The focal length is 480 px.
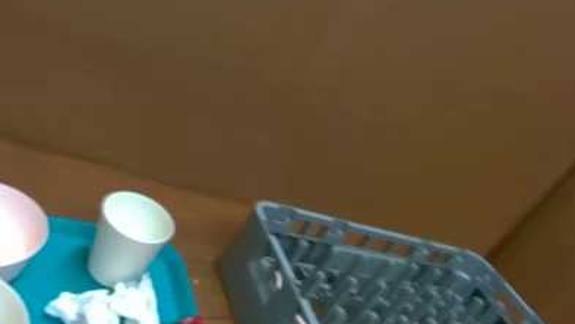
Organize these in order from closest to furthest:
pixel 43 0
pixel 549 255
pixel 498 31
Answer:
pixel 43 0 → pixel 498 31 → pixel 549 255

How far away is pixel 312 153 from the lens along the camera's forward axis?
2.564ft

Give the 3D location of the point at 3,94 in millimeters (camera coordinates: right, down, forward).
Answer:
(-356, -85, 563)

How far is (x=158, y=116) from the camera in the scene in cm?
65.3

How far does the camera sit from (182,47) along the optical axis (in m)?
0.609

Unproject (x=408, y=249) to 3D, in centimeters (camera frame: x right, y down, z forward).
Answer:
(18.3, 13.5, 74.7)

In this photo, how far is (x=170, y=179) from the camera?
0.718 metres

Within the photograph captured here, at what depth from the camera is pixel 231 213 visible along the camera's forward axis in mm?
746

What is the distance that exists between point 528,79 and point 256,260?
1.896ft

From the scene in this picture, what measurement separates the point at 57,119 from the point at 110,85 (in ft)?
0.280

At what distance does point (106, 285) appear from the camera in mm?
469

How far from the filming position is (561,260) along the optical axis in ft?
3.301

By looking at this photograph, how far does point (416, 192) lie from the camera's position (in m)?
0.917

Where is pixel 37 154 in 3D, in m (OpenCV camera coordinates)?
(-0.332, -0.010, 0.598)

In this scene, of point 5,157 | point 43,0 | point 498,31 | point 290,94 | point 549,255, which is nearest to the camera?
point 43,0

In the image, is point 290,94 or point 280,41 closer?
point 280,41

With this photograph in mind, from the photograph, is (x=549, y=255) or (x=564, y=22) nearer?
(x=564, y=22)

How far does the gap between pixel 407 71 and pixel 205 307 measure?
461 millimetres

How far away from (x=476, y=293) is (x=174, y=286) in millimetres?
552

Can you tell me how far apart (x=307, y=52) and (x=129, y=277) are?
39.0 centimetres

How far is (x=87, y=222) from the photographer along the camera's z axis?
1.696 feet

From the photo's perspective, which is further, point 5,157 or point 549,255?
point 549,255

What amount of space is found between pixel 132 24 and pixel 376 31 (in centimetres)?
33.6
